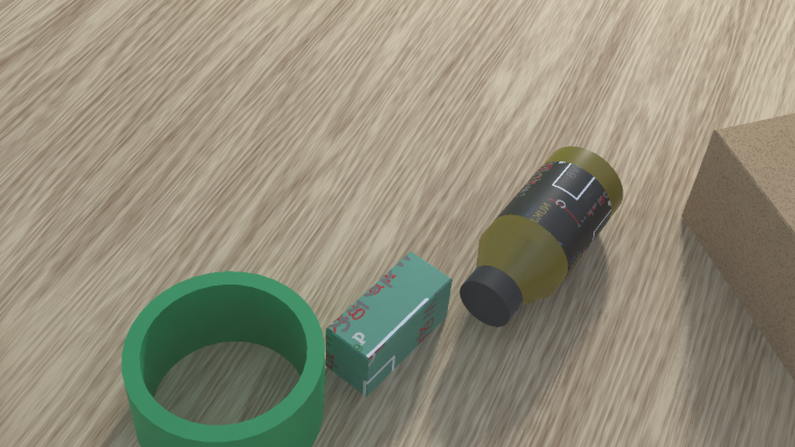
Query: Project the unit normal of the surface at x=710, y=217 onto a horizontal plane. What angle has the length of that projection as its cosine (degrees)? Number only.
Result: 0
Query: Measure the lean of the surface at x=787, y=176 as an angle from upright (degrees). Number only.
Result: 90
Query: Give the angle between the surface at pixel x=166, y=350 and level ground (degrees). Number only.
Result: 90
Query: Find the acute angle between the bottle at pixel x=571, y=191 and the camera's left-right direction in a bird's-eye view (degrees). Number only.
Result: 55
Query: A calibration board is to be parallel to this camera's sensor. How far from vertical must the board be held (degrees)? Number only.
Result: 49
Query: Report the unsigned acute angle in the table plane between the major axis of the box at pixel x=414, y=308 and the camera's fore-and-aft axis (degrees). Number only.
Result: 36
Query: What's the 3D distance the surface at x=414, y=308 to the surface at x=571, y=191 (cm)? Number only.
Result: 11.1
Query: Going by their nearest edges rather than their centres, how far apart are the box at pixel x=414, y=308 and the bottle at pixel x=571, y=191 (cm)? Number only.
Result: 0.5
